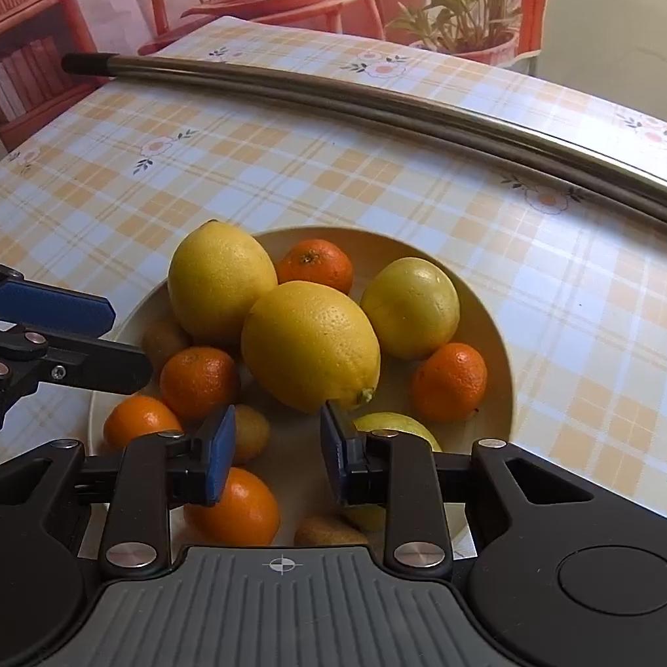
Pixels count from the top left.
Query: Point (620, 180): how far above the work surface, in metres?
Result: It's 0.022 meters up.
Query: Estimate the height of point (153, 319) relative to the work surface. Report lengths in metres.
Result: It's 0.022 meters up.
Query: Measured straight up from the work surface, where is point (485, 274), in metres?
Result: Its height is 0.000 meters.
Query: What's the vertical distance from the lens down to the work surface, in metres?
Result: It's 0.212 meters up.
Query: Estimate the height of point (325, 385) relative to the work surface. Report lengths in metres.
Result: It's 0.042 meters up.
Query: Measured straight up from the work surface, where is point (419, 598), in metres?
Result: It's 0.150 meters up.
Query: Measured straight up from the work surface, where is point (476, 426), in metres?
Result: It's 0.016 meters up.
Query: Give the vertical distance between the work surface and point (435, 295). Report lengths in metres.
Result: Its height is 0.043 meters.
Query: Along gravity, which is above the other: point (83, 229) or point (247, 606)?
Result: Point (247, 606) is higher.
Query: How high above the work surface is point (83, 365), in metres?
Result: Its height is 0.089 meters.
